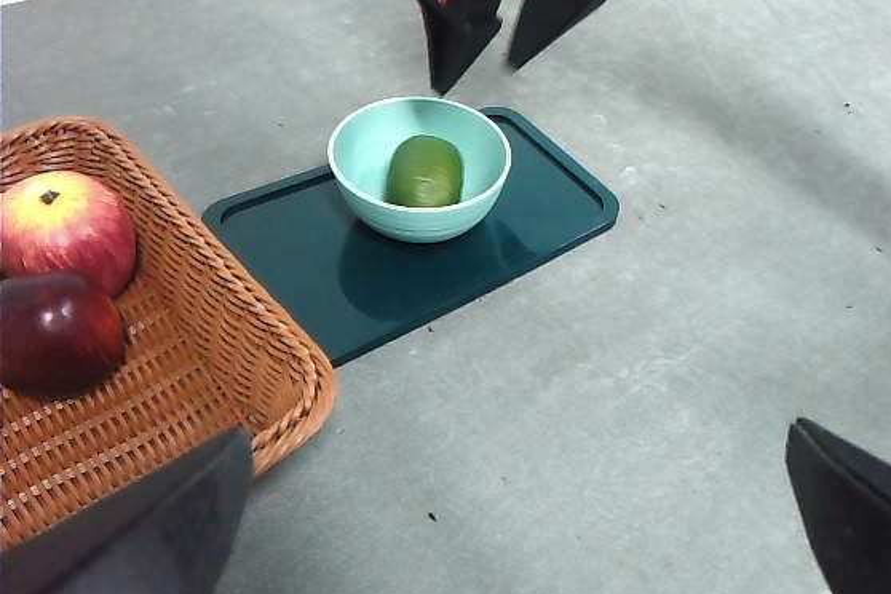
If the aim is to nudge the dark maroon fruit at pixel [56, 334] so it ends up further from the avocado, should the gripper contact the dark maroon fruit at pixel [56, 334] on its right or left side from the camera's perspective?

Right.

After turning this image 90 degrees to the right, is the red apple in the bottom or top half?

Top.

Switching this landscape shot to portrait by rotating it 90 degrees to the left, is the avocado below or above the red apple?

Above.

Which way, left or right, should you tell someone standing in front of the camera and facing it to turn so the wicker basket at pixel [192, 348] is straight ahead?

Right.

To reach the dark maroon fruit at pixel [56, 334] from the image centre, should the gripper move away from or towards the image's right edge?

Away from.

